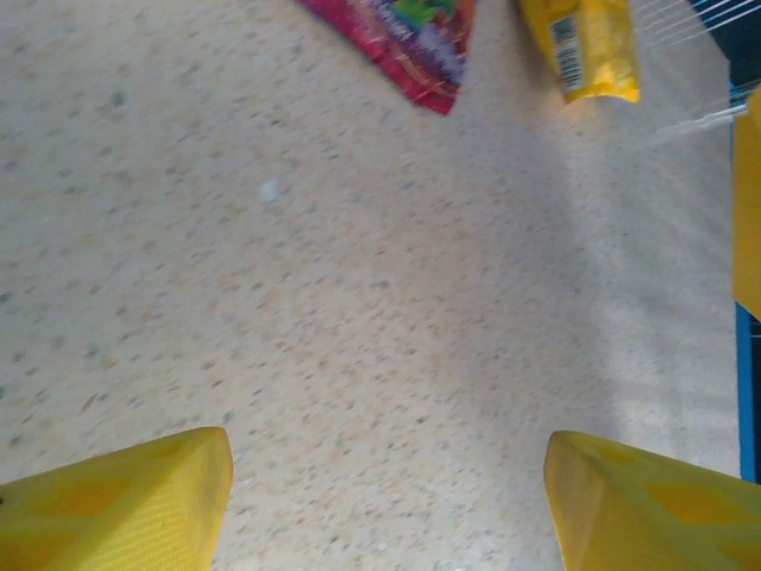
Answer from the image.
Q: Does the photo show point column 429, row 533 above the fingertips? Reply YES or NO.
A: NO.
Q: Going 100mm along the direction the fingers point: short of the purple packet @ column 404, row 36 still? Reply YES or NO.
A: YES.
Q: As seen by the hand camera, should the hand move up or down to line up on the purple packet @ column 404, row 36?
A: up
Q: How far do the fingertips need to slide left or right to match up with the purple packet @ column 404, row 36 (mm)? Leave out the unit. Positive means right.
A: 7
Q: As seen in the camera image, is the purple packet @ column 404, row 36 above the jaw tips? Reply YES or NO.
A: YES.
